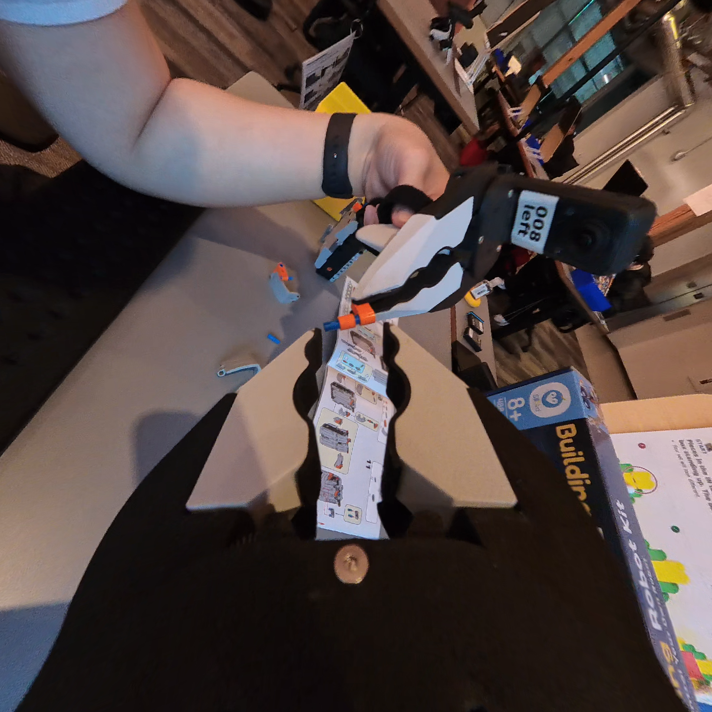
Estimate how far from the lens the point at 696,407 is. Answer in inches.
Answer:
Maybe 13.9 inches.
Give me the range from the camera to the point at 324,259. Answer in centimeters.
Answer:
I'd estimate 43.2 centimeters.
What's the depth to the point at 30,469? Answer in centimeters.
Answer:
20.5 centimeters.
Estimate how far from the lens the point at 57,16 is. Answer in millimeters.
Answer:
The depth is 184 millimeters.
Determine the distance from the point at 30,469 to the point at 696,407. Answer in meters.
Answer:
About 0.642 meters apart.
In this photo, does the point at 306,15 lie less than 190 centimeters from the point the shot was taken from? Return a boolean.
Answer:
False
